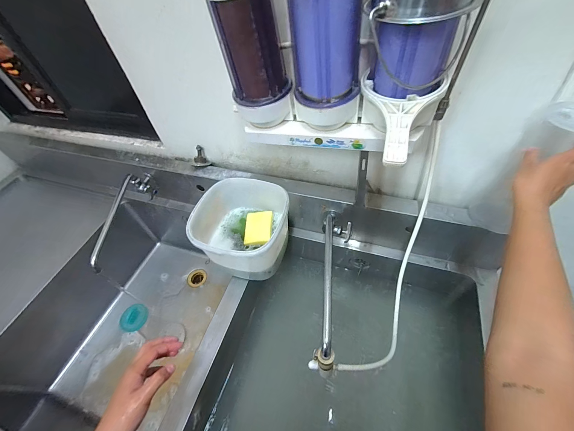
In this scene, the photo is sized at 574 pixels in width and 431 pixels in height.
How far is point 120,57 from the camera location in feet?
2.02

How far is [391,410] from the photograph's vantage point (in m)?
0.58

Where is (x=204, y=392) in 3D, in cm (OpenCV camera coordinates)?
(-17.8, 38.4, 55.4)

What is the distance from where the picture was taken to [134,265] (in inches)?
40.40

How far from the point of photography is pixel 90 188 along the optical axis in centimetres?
95.1

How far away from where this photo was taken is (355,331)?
673 mm

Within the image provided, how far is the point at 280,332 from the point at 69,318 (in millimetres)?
700

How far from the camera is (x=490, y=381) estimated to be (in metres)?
0.26

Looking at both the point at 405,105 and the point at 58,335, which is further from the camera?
the point at 58,335

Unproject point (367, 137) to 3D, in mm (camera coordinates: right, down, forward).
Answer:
(143, -139, 455)

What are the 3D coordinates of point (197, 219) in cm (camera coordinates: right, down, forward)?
(-21.9, 1.0, 62.7)

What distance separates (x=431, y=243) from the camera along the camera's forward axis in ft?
2.04

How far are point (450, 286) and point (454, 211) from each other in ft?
0.74

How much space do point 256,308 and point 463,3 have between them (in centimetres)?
74.1

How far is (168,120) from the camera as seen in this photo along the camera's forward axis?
2.402 ft

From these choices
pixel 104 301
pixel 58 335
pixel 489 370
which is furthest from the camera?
pixel 104 301

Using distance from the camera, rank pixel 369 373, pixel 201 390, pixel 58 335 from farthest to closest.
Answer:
1. pixel 58 335
2. pixel 369 373
3. pixel 201 390

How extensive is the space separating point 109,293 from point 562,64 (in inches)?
51.38

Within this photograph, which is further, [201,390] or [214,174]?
[214,174]

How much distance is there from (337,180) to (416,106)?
0.35 meters

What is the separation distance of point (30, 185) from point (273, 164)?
36.07 inches

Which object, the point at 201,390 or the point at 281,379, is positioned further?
the point at 281,379

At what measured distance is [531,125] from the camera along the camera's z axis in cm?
45.8
